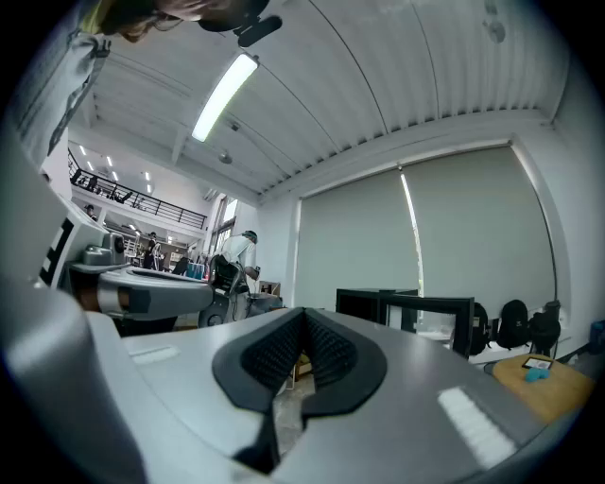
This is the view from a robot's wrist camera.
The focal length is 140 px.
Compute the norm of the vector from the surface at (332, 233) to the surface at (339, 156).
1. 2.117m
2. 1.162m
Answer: 2.
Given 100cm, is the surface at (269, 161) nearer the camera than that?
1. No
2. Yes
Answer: 1.
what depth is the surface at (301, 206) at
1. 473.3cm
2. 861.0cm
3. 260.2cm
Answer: 3.
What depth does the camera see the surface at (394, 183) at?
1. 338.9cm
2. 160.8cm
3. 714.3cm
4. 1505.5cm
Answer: 2.
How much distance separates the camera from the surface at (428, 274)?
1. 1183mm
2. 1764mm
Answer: 1.
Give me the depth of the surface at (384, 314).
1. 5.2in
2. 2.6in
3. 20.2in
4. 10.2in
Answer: 3.
